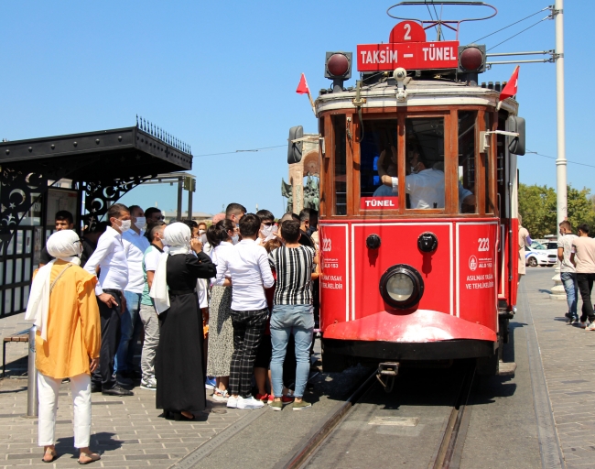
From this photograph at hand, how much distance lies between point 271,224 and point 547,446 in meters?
4.02

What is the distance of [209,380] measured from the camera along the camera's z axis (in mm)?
8484

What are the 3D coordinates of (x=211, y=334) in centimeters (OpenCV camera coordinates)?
(-89, 104, 761)

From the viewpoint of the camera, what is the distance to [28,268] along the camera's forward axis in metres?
8.97

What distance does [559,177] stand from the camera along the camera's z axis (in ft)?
63.9

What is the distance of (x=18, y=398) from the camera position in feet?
24.4

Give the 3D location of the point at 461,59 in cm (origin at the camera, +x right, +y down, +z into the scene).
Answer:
(167, -177, 744)

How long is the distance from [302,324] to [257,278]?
631 mm

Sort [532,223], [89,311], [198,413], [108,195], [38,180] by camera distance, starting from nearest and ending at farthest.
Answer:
[89,311], [198,413], [38,180], [108,195], [532,223]

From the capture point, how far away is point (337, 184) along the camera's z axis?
7.43 meters

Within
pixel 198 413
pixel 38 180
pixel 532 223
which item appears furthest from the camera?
pixel 532 223

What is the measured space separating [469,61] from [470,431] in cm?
363

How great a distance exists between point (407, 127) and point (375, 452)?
3164mm

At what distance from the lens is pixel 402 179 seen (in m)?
7.18

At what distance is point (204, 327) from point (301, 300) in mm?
1467

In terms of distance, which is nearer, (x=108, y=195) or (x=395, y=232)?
(x=395, y=232)

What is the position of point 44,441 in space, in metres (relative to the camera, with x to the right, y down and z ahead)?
(-1.83, 1.49, 5.29)

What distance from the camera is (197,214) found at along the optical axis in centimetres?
6284

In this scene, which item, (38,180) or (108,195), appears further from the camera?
(108,195)

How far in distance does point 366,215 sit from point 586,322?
7893 millimetres

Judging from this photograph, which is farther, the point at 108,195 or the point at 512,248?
the point at 108,195

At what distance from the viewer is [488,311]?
7.11m

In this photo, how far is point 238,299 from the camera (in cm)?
720
